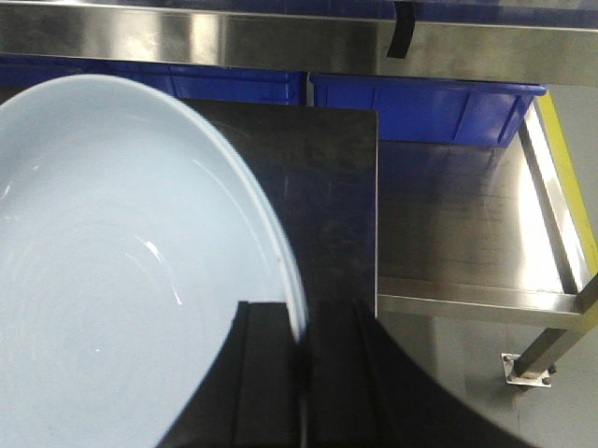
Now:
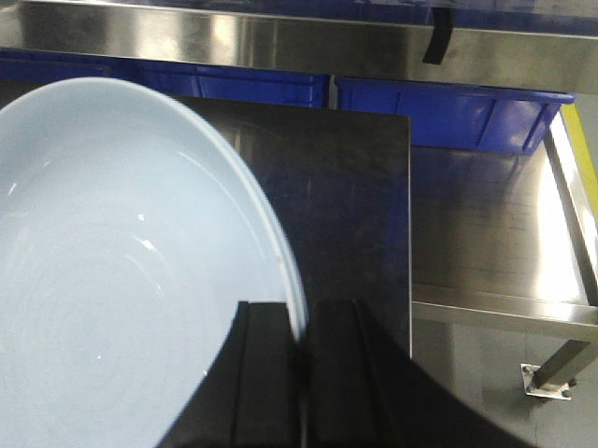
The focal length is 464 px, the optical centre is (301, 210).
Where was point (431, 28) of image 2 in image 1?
[393, 22]
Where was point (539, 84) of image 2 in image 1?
[503, 76]
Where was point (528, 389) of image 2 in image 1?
[509, 378]
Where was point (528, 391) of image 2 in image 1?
[509, 380]
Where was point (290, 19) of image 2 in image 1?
[252, 15]
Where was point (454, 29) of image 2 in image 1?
[416, 22]
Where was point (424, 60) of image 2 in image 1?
[388, 54]
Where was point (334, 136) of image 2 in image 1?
[302, 133]
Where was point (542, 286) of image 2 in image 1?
[519, 276]
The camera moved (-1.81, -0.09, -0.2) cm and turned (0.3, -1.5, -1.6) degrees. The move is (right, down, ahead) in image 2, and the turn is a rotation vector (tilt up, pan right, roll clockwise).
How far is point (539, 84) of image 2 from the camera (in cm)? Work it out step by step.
In image 1: (503, 76)
Lens distortion: small
Without the rotation = (503, 76) rotated by (-0.3, 1.5, 1.6) degrees = (521, 83)
Parallax in x = 521 - 539 = -18 px
Pixels from centre = 521 - 301 = 220 px
Depth = (focal length * move right - pixels from centre * move ahead) / parallax = (464 * (-1.81) - 220 * (-0.2)) / (-18) = (-839.84 - (-44)) / (-18) = -795.84 / (-18) = 44.2 cm
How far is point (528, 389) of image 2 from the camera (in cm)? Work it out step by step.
In image 1: (509, 378)
Lens distortion: small
Without the rotation = (509, 378) rotated by (-0.3, 1.5, 1.6) degrees = (519, 389)
Parallax in x = 519 - 528 = -9 px, too small to triangulate
Estimated depth: about 103.5 cm
